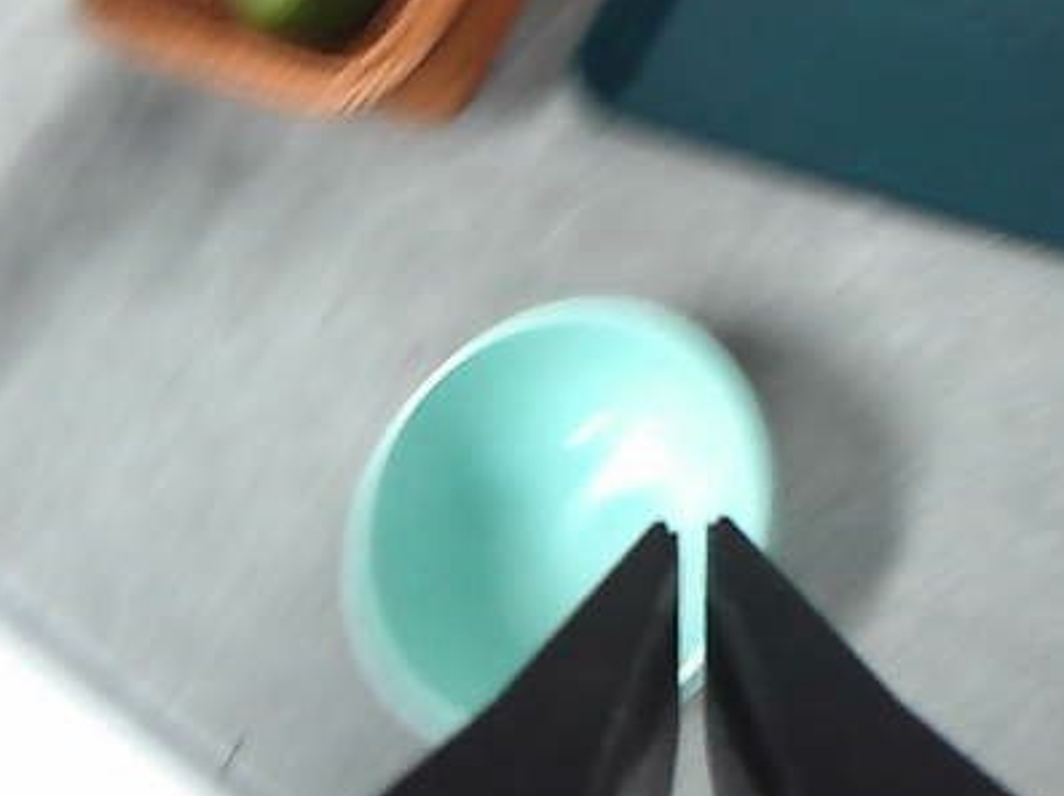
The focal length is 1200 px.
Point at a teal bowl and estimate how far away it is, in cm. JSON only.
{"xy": [585, 422], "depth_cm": 37.8}
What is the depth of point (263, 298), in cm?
46.8
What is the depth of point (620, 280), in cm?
41.1
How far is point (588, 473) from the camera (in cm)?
38.1
